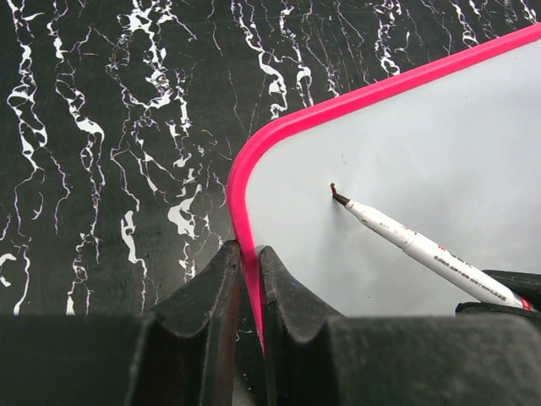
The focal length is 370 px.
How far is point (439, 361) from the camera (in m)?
0.031
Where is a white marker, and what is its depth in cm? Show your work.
Pixel: (461, 274)
Edges: (333, 194), (515, 307)
Apparent span = √((515 − 333)² + (307 − 194)²) = 214 px
True span ≈ 8.2 cm
Depth = focal length × true span ÷ apparent span = 370 × 8.2 ÷ 214 = 14.2 cm
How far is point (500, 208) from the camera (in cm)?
23.2
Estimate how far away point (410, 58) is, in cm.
50.5
